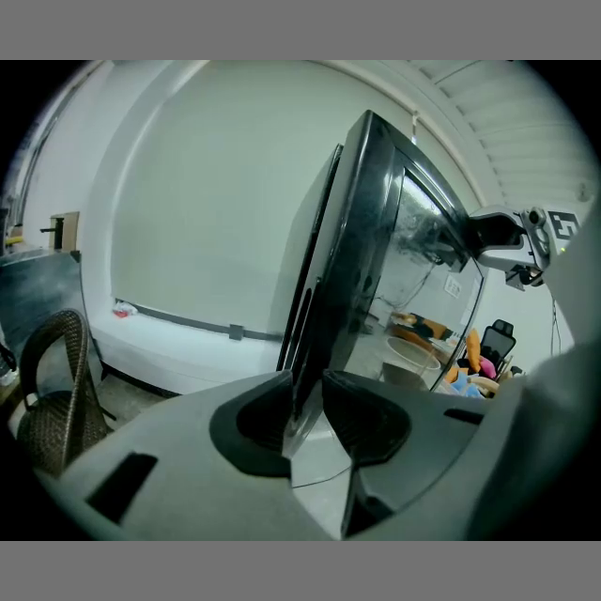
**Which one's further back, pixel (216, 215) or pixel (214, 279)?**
pixel (214, 279)

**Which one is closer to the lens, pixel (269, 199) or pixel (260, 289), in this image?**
pixel (269, 199)

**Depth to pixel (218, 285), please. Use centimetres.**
69.2 cm

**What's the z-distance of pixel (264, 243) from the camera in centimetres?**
66.6 cm

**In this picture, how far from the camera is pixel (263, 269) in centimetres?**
71.7 cm

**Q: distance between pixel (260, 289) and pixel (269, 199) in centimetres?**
46.4 cm

